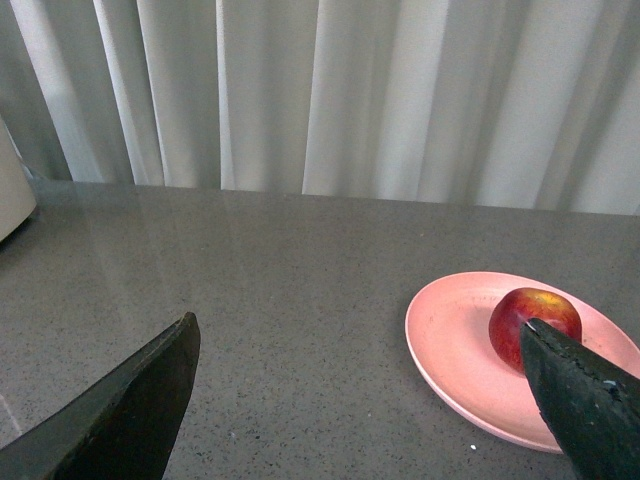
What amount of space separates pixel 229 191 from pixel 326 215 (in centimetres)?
21.0

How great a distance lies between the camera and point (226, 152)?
69.9 cm

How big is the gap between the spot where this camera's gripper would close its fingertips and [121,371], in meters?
0.05

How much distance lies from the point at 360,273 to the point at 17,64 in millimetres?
689

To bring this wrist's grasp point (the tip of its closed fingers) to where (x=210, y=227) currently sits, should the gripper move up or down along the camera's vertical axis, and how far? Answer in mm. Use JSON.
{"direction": "up", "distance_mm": 51}

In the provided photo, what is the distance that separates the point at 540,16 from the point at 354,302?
0.48 metres

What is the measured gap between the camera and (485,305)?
1.540 ft

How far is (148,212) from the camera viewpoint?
684 millimetres

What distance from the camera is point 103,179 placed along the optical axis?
0.77 m

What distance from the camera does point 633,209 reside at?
2.295 feet

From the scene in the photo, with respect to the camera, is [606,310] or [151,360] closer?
[151,360]

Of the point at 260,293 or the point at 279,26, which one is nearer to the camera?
the point at 260,293

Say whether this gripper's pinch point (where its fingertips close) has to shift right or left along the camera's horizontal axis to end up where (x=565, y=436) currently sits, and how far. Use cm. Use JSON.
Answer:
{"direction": "right", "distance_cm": 4.3}

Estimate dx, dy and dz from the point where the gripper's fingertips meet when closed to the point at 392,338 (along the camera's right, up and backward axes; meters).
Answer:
(0.069, -0.077, -0.323)

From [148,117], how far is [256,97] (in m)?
0.20

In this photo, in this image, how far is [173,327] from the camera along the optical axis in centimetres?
9.1

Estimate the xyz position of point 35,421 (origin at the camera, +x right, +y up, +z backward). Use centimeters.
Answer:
(-24.4, -15.1, -34.0)

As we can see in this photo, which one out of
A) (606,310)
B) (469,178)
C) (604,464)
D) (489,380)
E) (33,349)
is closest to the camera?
(604,464)

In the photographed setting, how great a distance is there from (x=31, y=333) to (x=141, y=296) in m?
0.12

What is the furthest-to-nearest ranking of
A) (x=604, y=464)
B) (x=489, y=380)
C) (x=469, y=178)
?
(x=469, y=178) → (x=489, y=380) → (x=604, y=464)

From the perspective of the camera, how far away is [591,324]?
0.43 metres

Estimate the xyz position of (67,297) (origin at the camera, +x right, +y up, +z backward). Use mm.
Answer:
(-307, -63, -483)

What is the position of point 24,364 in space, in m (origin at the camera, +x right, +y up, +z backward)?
(-0.294, -0.118, -0.394)

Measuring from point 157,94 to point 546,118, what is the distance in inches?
24.40

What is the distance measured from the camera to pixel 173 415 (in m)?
0.09

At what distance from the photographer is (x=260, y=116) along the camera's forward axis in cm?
66.8
